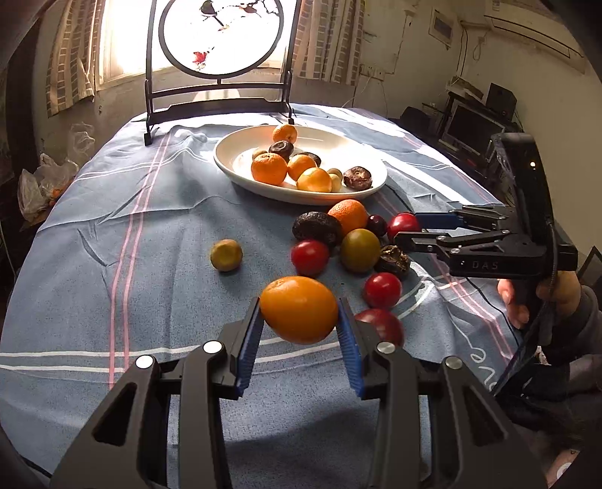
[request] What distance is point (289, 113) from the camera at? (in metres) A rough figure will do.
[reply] 0.51 m.
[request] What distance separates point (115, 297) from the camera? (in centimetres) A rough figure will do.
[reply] 15 cm.
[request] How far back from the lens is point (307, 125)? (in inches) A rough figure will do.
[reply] 22 in.
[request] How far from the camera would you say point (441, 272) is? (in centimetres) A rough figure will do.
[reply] 22 cm.
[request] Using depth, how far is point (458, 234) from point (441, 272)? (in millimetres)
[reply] 102 mm.
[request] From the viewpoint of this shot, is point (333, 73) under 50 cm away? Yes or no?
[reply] No.
